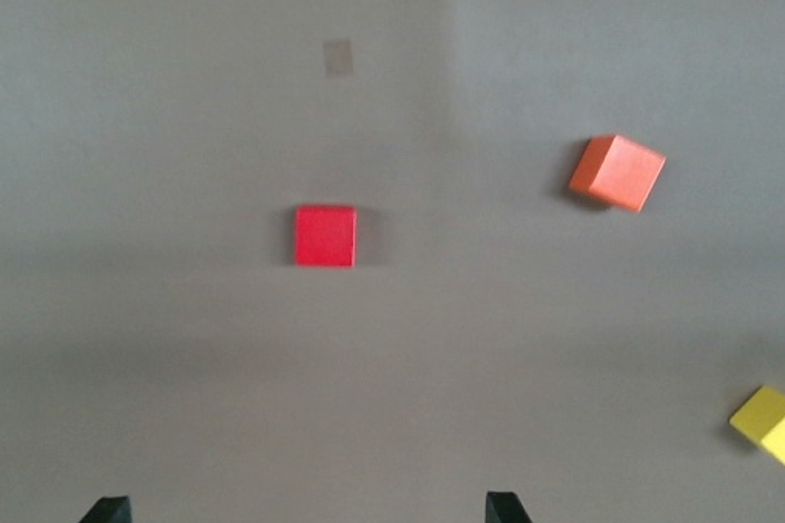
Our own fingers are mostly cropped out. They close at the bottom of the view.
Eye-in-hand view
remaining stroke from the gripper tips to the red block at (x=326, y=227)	34 centimeters
